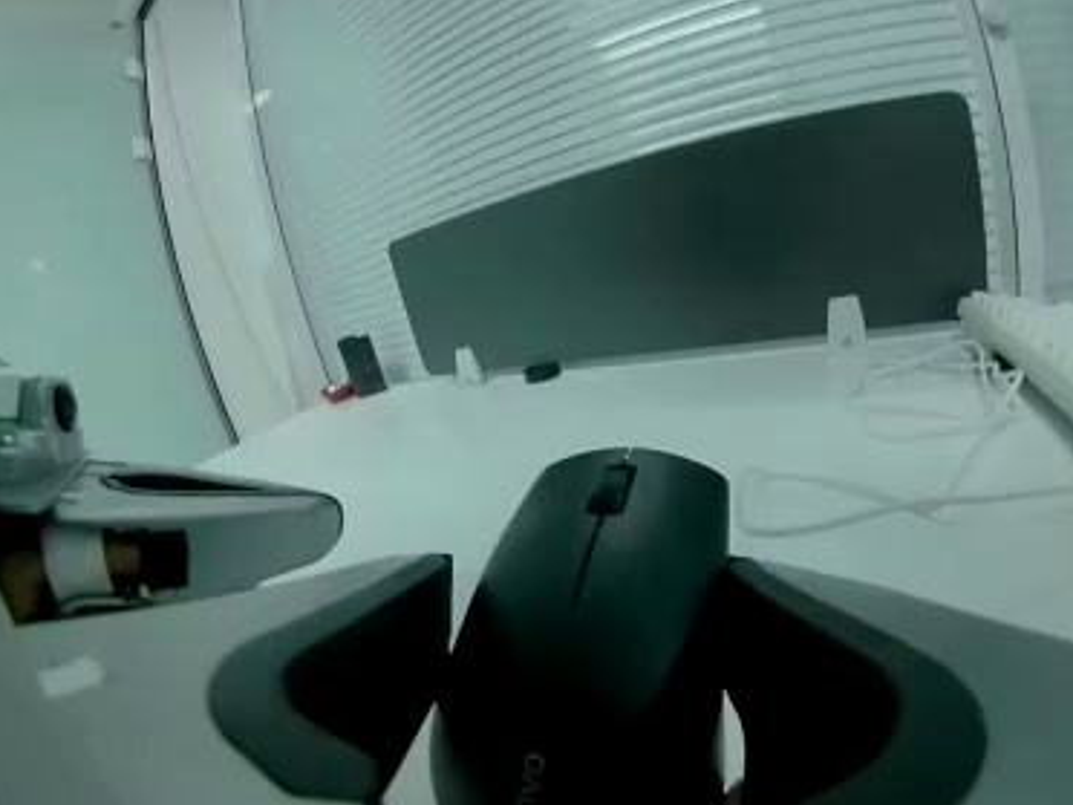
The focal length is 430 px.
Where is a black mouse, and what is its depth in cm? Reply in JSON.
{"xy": [586, 682], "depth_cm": 7.8}
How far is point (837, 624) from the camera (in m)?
0.066
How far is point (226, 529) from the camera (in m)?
0.108
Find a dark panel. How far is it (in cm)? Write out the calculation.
Position in the image: (711, 246)
Edge pixels: (674, 147), (703, 347)
Size in the image = sqrt((703 - 674)**2 + (347 - 147)**2) = 202 px
True size ~ 22.9 cm
Distance from the camera = focal length * true size / size in the image = 430 * 22.9 / 202 = 48.7 cm
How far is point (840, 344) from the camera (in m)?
0.432
